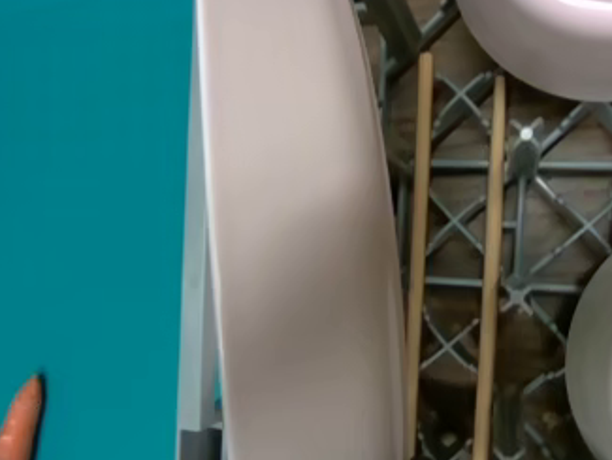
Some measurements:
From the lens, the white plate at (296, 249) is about 0.063 m away.
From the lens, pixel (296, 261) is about 0.063 m away.
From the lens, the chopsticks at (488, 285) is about 0.259 m away.
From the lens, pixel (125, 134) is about 0.342 m away.
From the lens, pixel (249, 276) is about 0.061 m away.
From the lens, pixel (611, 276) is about 0.207 m away.
